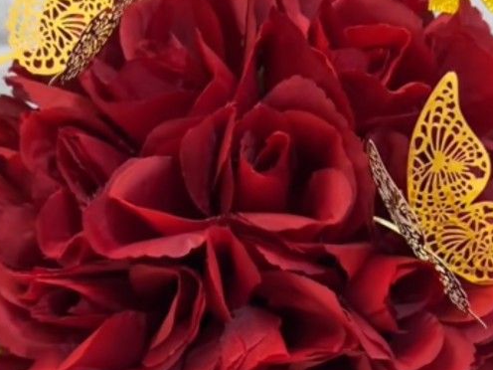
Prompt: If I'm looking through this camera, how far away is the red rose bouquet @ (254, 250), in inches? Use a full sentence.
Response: The camera sees the red rose bouquet @ (254, 250) at a depth of 23.5 inches.

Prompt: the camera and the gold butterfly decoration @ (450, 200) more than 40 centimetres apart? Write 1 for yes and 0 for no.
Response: 1

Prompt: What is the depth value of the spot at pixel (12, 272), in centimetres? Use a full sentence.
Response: The z-distance from the camera to the spot at pixel (12, 272) is 61.1 centimetres.

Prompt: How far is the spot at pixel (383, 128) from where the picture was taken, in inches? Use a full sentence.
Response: The depth of the spot at pixel (383, 128) is 24.5 inches.

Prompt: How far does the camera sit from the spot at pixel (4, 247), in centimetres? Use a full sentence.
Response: The camera sees the spot at pixel (4, 247) at a depth of 62.2 centimetres.

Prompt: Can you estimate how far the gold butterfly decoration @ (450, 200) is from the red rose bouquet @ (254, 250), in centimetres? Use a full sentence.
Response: From the red rose bouquet @ (254, 250) to the gold butterfly decoration @ (450, 200) it is 7.9 centimetres.

